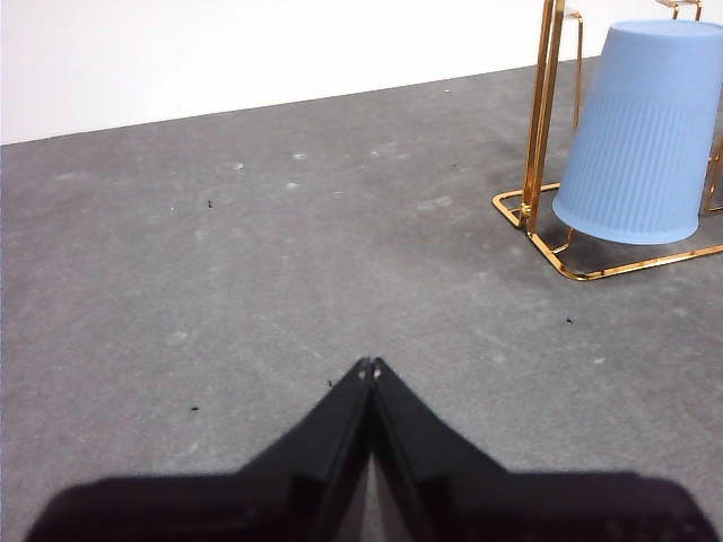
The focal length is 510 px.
the rack @ (540, 124) camera depth: 13.9 inches
distance the spot at pixel (703, 269) to the rack @ (540, 124): 5.6 inches
distance camera to the spot at pixel (314, 427): 3.7 inches
camera range to the spot at pixel (280, 483): 2.2 inches
deeper object, the spot at pixel (228, 359) vs the spot at pixel (34, 77): the spot at pixel (34, 77)
